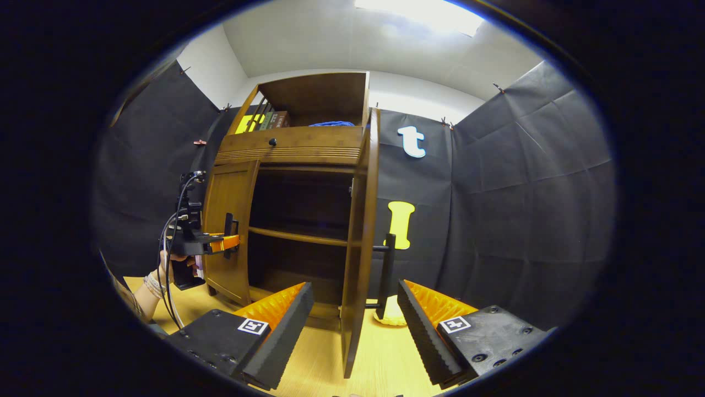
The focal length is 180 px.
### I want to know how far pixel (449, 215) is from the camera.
Pixel (449, 215) sits 102.3 centimetres from the camera.

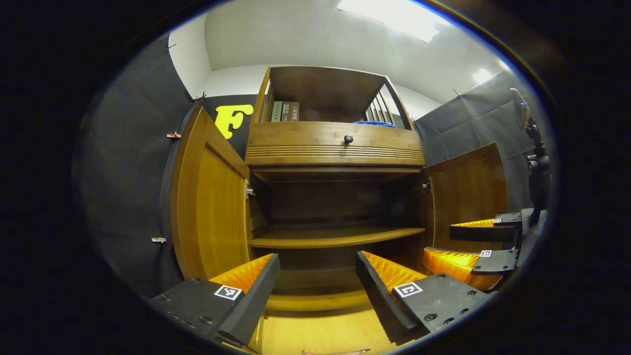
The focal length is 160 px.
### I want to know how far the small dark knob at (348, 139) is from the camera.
The small dark knob at (348, 139) sits 42.4 centimetres from the camera.

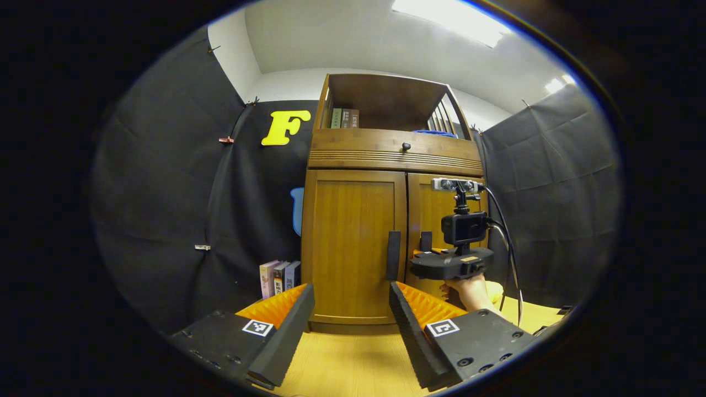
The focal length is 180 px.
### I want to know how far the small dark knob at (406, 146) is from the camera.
The small dark knob at (406, 146) sits 48.2 centimetres from the camera.

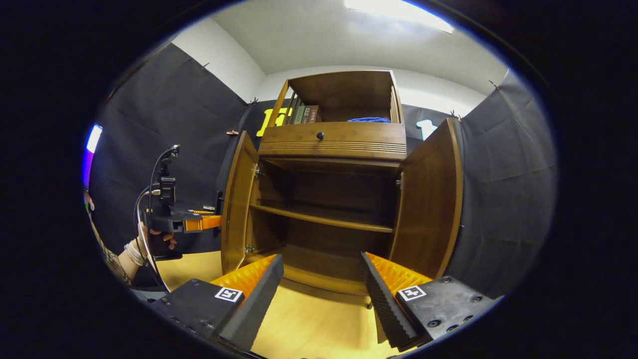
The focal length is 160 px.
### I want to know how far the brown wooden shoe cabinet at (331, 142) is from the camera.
The brown wooden shoe cabinet at (331, 142) sits 51.4 centimetres from the camera.

